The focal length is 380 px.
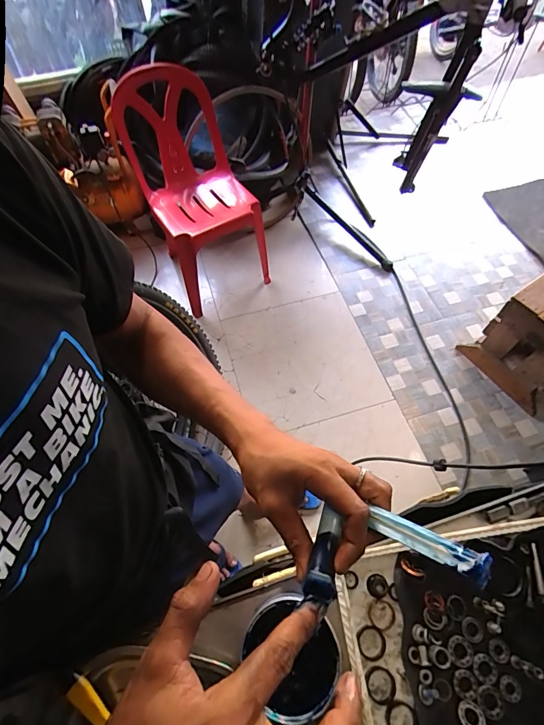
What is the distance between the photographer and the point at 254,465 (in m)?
0.329

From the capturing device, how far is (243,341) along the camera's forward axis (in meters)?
1.730

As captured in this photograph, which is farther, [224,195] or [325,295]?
[325,295]

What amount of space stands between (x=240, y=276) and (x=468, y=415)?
1.192 metres

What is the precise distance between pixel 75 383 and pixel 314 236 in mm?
1970

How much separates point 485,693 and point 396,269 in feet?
5.661

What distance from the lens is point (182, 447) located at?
561 millimetres

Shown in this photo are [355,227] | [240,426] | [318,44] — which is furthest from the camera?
[355,227]

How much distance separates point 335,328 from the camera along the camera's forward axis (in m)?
1.719

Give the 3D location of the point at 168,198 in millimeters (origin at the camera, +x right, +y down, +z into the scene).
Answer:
(-424, -675, 1552)

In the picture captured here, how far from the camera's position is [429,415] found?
1503 mm

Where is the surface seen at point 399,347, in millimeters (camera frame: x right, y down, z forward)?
(564, -68, 1669)

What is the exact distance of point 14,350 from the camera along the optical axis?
219 millimetres

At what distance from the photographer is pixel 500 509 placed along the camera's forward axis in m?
0.524

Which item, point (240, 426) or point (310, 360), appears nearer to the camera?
point (240, 426)

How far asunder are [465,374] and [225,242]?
127.0 cm

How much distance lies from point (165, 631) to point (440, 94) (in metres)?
1.690

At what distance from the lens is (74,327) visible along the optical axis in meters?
0.265

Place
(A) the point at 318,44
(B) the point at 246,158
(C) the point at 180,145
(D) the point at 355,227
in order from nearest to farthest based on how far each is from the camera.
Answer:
1. (A) the point at 318,44
2. (C) the point at 180,145
3. (B) the point at 246,158
4. (D) the point at 355,227

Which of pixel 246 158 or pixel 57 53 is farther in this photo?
pixel 57 53

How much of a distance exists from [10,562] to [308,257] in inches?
72.63

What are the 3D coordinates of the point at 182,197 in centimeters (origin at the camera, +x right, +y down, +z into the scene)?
(-37.8, -69.4, 159.0)

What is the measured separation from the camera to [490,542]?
0.496 m
